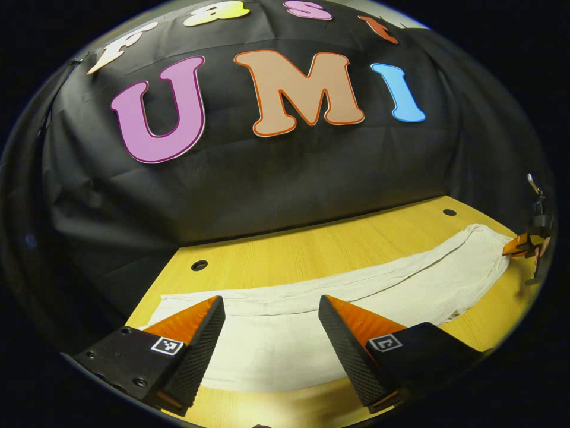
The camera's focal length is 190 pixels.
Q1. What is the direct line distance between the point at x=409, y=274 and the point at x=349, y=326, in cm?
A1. Best guess: 31.2 centimetres.

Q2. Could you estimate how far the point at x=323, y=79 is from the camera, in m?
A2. 0.379 metres.

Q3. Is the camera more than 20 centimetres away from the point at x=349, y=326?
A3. no

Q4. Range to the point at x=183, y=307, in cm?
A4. 32.8 centimetres.

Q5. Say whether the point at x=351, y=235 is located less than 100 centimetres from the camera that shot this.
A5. yes

